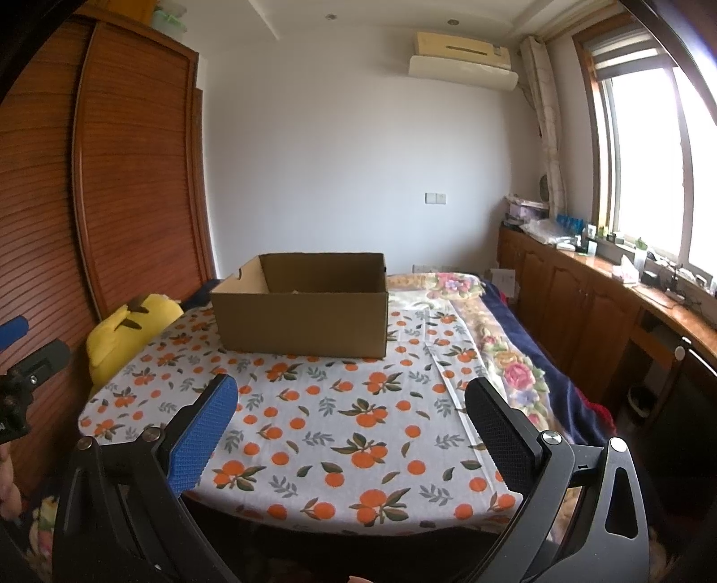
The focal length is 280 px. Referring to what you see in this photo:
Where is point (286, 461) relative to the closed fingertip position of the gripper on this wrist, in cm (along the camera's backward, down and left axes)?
(-14.5, 15.5, 7.7)

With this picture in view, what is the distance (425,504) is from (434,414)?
13.8 centimetres

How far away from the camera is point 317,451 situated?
29.2 cm

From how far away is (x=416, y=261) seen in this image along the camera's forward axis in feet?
7.43

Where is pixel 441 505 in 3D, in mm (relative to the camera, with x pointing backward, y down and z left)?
(-214, 215, -93)

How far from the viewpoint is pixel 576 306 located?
44.48 inches

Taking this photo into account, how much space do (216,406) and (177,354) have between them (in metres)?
0.48

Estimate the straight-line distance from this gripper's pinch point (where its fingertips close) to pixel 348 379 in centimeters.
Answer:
30.1

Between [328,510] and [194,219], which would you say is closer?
[328,510]

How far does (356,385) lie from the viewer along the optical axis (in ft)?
1.32

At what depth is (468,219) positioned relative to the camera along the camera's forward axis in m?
2.08

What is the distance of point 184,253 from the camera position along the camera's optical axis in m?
1.15

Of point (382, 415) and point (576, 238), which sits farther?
point (576, 238)

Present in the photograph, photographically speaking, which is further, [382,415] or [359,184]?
[359,184]

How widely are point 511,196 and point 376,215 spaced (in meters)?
1.17

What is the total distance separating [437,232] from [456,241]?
19.0 centimetres

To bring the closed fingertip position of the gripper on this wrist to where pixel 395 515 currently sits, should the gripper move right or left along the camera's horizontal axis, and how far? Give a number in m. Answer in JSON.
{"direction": "right", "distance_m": 0.042}

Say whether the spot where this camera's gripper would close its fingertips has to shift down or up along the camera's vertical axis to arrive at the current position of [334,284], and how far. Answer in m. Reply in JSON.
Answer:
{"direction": "up", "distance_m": 0.067}

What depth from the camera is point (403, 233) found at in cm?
218.1

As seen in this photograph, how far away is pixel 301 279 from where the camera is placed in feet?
2.16

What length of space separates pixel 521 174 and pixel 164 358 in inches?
102.00

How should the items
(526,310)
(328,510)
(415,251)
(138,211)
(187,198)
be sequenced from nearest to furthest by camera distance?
(328,510) → (138,211) → (187,198) → (526,310) → (415,251)

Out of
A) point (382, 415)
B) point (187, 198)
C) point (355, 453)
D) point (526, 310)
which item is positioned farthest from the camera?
point (526, 310)

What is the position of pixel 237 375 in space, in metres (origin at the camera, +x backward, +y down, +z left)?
(-0.421, 0.131, 0.190)

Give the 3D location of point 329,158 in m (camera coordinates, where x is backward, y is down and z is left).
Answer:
(-1.973, -1.085, 0.170)

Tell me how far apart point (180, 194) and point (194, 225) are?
18.2 cm

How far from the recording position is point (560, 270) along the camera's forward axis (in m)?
1.28
